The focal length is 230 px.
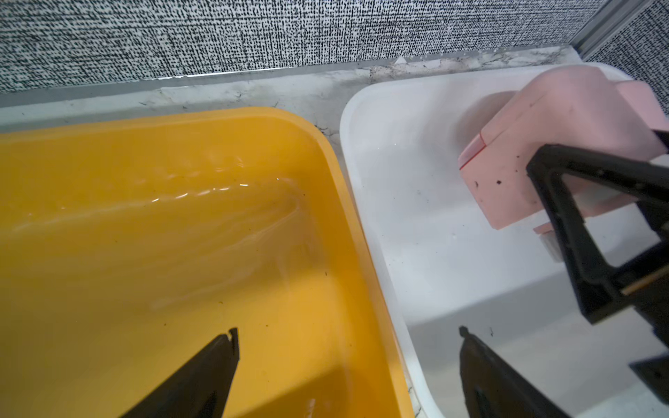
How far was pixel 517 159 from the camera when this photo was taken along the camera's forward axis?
13.9 cm

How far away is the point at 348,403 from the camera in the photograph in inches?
6.86

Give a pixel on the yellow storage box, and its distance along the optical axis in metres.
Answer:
[144, 217], 0.189 metres

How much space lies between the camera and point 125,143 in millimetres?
155

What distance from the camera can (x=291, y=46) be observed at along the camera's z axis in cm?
27.2

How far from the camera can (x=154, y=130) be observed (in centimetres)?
15.3

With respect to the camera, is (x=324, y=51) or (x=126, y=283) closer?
(x=126, y=283)

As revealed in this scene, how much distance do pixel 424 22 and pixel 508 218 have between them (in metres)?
0.286

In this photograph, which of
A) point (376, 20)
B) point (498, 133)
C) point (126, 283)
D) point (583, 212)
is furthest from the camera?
point (376, 20)

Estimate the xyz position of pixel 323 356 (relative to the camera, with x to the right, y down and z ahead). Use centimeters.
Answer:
(-1.5, 10.5, 18.2)

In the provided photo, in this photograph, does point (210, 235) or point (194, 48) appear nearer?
point (210, 235)

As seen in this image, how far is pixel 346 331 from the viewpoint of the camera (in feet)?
0.614

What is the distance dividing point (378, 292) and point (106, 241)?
0.686 feet

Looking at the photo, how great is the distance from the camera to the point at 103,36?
22.3cm

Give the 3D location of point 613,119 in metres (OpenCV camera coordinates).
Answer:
(0.130, -0.042, 0.111)

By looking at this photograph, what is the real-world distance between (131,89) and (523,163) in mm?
341

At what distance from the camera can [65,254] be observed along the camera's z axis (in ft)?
0.565

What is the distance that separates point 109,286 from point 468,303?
29.3cm
